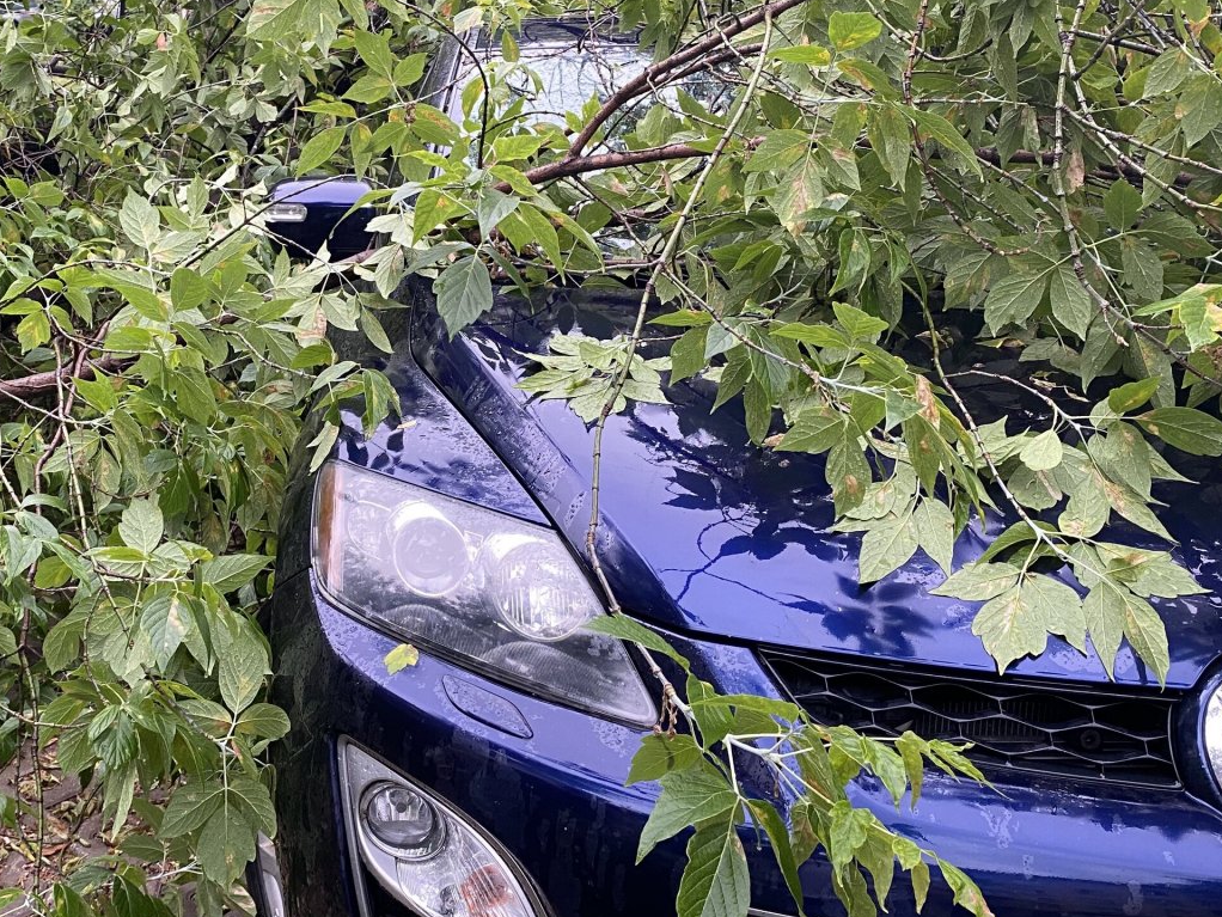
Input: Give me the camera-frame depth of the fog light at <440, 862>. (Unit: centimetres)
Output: Approximately 130.7 centimetres.
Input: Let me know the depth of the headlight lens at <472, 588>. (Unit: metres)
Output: 1.396 metres from the camera.
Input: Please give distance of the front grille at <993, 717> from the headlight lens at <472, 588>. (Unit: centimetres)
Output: Just about 46.0 centimetres.
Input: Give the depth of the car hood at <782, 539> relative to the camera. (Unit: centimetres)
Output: Depth: 135.5 centimetres.
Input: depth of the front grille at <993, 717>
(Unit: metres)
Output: I'd say 1.285 metres.
